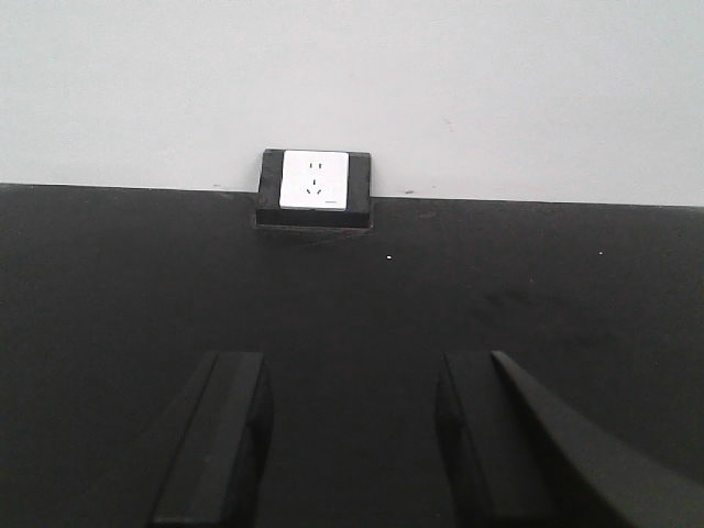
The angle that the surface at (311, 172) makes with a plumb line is 59°.
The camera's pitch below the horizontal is 36°.
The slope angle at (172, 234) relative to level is 0°.
